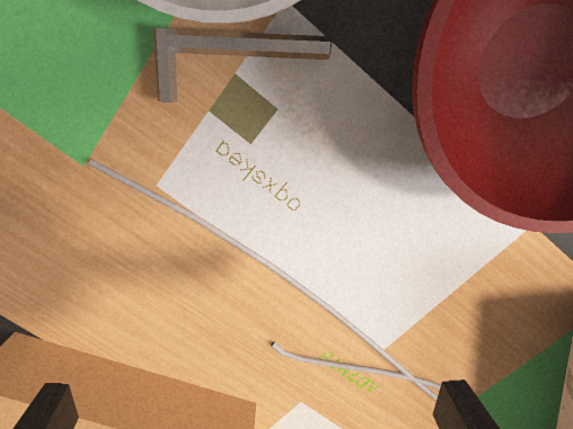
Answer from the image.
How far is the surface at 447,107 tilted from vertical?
Roughly 49°.
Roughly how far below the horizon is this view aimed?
Roughly 69°.
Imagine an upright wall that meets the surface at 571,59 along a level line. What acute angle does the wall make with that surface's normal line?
Roughly 0°.
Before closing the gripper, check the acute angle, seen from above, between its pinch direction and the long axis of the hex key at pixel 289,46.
Roughly 2°.
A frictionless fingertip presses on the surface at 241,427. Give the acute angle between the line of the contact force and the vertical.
Roughly 90°.
